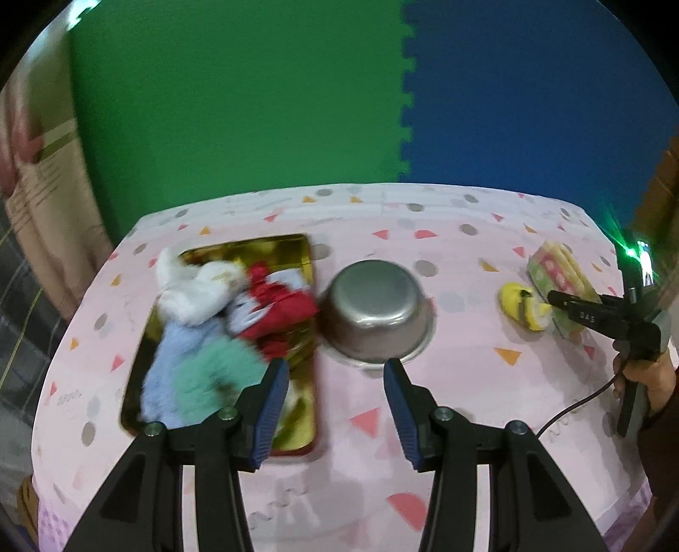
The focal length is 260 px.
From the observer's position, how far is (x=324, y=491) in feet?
0.515

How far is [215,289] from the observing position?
21.5cm

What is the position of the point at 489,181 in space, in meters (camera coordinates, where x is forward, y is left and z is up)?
(0.482, -0.355, 0.255)

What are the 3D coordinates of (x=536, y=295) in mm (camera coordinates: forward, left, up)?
(277, -275, -4)

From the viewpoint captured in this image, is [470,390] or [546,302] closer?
[470,390]

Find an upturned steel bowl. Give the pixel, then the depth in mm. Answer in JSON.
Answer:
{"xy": [376, 309], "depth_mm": 230}

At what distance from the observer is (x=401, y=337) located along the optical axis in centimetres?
23.0

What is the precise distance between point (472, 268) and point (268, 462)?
1.078 feet

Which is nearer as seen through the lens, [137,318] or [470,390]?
[470,390]

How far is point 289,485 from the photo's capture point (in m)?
0.161

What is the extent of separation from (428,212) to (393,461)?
1.251 feet

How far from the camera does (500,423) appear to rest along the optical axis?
177 millimetres

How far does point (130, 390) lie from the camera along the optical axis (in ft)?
0.560

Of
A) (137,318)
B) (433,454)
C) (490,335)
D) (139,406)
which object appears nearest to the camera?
(433,454)

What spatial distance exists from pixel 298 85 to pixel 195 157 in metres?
0.262

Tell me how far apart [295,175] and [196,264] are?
29.0cm

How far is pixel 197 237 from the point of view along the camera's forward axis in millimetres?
402

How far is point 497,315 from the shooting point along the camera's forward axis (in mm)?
262
